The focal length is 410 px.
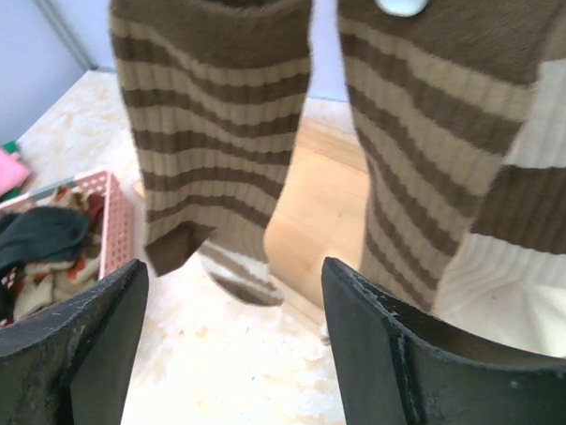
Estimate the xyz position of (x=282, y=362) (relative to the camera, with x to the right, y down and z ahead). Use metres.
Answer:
(-0.001, 0.165, 0.448)

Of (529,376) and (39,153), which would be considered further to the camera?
(39,153)

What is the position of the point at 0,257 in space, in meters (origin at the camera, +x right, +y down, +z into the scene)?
(-0.373, 0.060, 0.500)

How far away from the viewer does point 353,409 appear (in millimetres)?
115

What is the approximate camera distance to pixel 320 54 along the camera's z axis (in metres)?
0.65

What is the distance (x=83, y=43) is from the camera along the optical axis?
37.45 inches

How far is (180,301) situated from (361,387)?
44.8 centimetres

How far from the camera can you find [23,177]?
73.3 centimetres

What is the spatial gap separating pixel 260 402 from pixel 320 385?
6.7cm

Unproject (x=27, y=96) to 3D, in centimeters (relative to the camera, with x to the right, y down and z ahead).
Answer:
(-60.8, -27.7, 90.5)

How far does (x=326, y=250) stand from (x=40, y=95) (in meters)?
0.84

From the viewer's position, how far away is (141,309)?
138 millimetres

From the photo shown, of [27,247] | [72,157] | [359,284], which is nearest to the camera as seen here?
[359,284]

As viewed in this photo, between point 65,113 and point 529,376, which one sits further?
point 65,113

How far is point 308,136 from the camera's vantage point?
1.992ft

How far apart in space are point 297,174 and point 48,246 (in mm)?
359

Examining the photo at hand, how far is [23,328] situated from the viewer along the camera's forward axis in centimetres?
7.9

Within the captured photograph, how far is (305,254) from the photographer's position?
51.6cm

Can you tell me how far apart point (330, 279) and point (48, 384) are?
0.10m

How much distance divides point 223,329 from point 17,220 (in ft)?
1.08

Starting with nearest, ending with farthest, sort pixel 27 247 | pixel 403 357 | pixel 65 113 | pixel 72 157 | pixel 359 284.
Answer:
pixel 403 357 < pixel 359 284 < pixel 27 247 < pixel 72 157 < pixel 65 113

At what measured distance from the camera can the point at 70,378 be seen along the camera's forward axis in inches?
3.14
